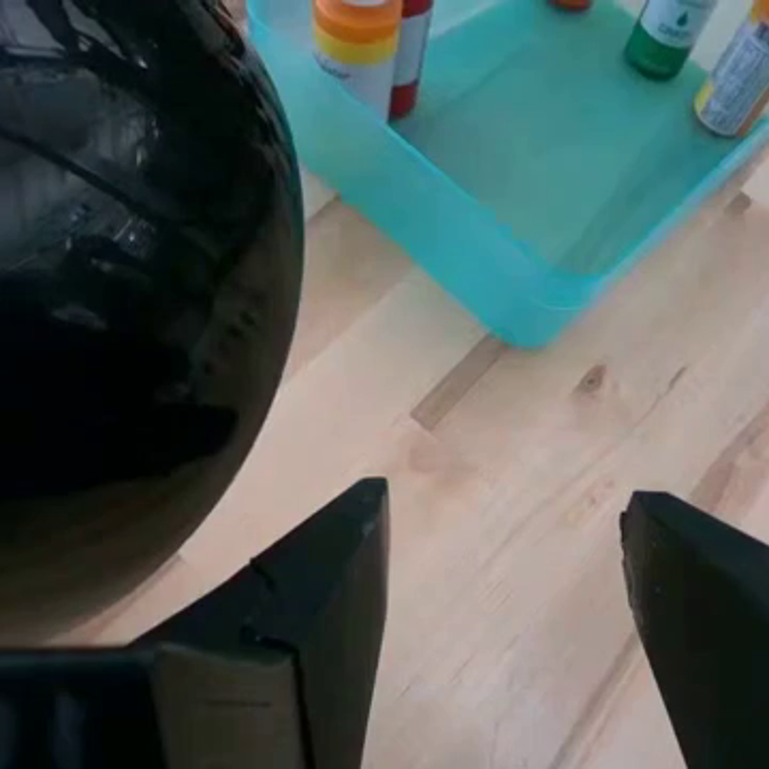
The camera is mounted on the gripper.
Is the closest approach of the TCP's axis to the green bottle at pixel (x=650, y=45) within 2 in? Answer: no
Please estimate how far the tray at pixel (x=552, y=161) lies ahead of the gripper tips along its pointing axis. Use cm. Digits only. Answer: 27.3
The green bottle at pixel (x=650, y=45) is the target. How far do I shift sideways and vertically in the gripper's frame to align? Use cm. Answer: 9.8 to the right, then 10.5 up
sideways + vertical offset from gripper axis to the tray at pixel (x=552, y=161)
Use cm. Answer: 4.1 to the right, then 4.5 up
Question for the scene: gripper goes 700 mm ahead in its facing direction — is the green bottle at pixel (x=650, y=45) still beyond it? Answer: no
